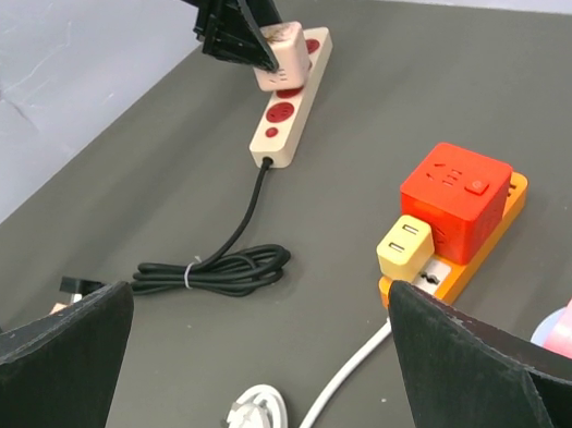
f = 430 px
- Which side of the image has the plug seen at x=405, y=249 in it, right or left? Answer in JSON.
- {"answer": "right"}
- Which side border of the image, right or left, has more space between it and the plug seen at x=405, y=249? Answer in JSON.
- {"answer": "left"}
